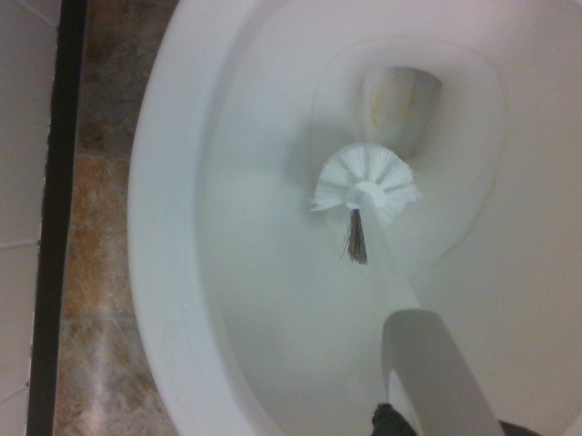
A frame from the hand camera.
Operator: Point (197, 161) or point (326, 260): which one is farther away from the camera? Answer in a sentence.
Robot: From the camera's viewpoint, the farther of point (197, 161) and point (326, 260) is point (326, 260).
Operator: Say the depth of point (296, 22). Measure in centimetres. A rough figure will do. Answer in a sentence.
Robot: Point (296, 22) sits 39cm from the camera.
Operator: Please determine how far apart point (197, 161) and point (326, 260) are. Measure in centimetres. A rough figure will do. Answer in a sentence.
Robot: A string stretched from point (197, 161) to point (326, 260) would measure 18cm.
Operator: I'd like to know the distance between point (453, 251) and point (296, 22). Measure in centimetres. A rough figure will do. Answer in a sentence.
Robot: The direct distance between point (453, 251) and point (296, 22) works out to 23cm.
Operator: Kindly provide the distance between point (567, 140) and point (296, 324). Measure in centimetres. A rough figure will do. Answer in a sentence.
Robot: The distance from point (567, 140) to point (296, 324) is 24cm.
